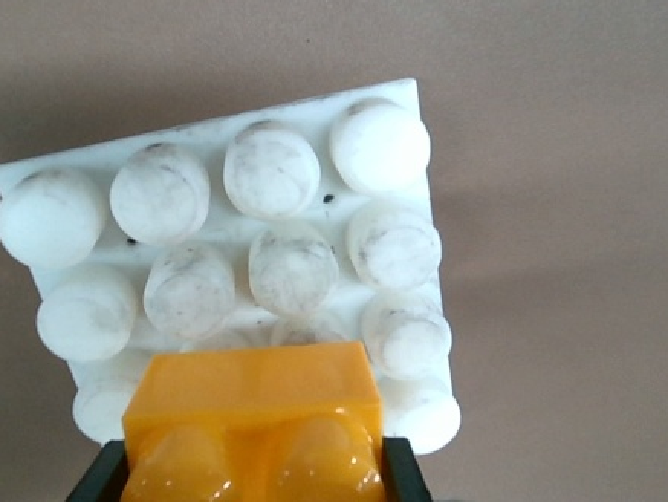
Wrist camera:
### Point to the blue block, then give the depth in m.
no blue block in this image

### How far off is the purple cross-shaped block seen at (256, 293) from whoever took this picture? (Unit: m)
no purple cross-shaped block in view

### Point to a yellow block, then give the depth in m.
(251, 456), 0.137 m

